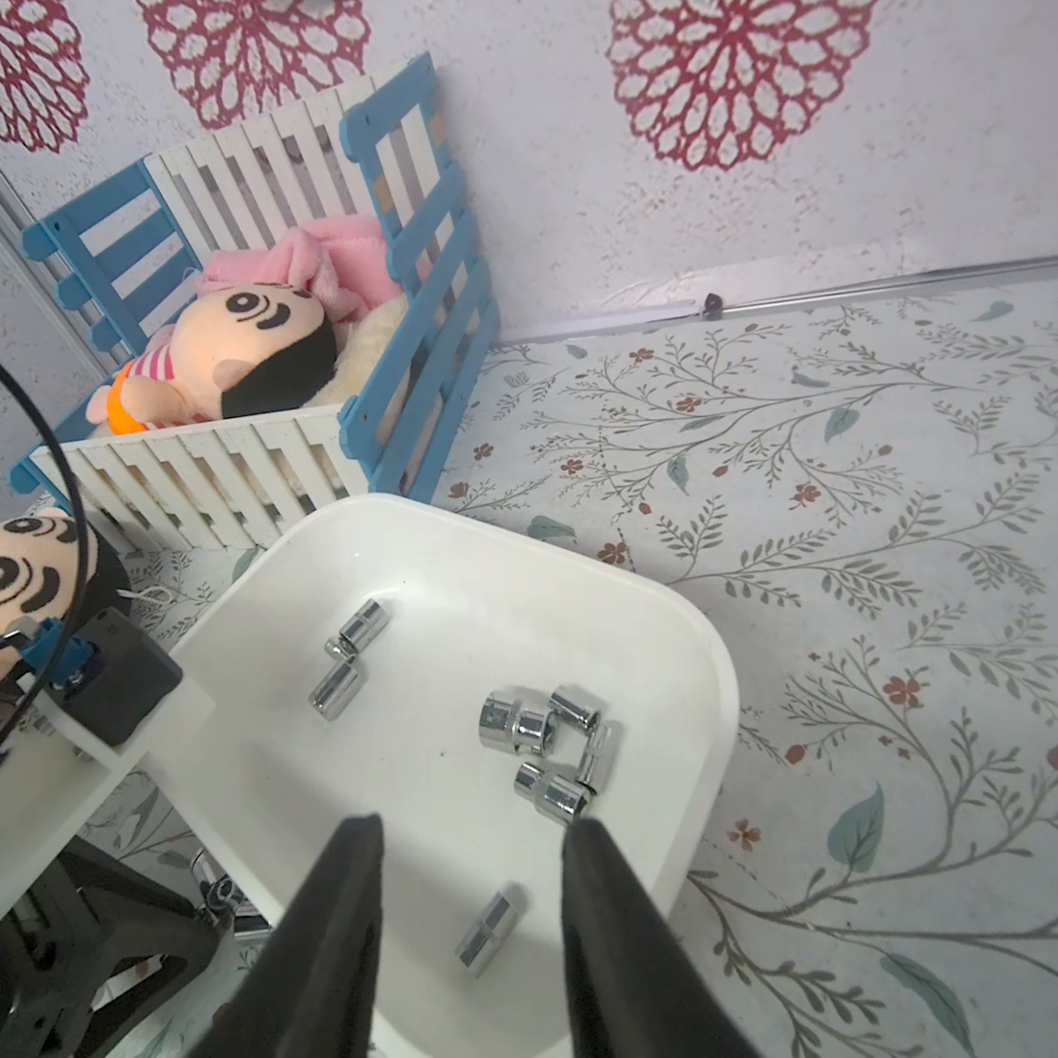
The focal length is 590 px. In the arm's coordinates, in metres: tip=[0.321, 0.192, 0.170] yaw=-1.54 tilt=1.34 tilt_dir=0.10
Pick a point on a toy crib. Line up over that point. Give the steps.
Toy crib: pixel (348, 150)
Where the gripper would land: below the picture
Offset right in the picture ≈ -0.061 m
Offset up in the picture ≈ 0.360 m
Picture right, in the arm's axes = (cos(yaw), sin(yaw)) = (cos(-1.54), sin(-1.54)) = (0.031, -1.000)
Picture up, in the arm's axes = (-sin(yaw), cos(yaw)) = (1.000, 0.031)
Move = offset right × picture right + offset up × picture up = -0.061 × (0.031, -1.000) + 0.360 × (1.000, 0.031) = (0.358, 0.072) m
New position = tip + move = (0.321, 0.192) + (0.358, 0.072) = (0.679, 0.264) m
Distance to move = √(0.358² + 0.072²) = 0.365 m
Lined up before the move (within 0.02 m)? 0.365 ≥ 0.02, so no
